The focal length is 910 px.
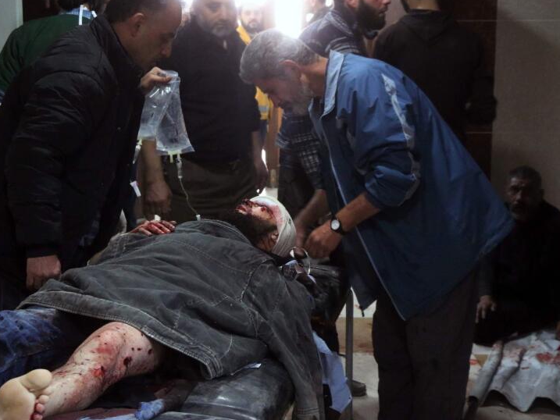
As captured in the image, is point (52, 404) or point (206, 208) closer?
point (52, 404)

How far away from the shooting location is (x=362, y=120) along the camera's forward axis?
8.40 ft

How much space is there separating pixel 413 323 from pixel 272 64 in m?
0.88

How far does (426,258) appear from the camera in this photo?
8.85 feet

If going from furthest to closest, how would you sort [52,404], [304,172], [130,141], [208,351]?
[304,172] → [130,141] → [208,351] → [52,404]

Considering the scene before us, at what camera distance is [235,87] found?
4.02 meters

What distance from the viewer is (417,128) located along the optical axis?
8.78 ft

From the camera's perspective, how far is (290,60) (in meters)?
2.66

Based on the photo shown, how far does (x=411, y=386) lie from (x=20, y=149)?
149cm

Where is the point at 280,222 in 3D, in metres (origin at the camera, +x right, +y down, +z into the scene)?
(0.00, 0.04, 2.77)

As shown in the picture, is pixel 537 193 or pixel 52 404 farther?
pixel 537 193

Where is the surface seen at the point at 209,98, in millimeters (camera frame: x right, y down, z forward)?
(-306, -485, 3964)

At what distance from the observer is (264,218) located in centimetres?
275

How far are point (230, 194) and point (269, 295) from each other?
1746mm

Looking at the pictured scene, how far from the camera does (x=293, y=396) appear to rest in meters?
2.17

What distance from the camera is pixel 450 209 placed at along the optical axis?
8.83 ft

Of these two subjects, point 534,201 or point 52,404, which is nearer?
point 52,404

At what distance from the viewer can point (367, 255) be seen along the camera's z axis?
2.77m

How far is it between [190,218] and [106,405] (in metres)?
2.29

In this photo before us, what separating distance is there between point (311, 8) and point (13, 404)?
17.5ft

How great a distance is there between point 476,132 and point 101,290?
2.81 metres

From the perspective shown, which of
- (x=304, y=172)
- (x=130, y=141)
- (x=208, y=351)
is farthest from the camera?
(x=304, y=172)

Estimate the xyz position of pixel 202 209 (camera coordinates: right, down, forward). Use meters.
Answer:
(-0.35, 0.00, 4.09)
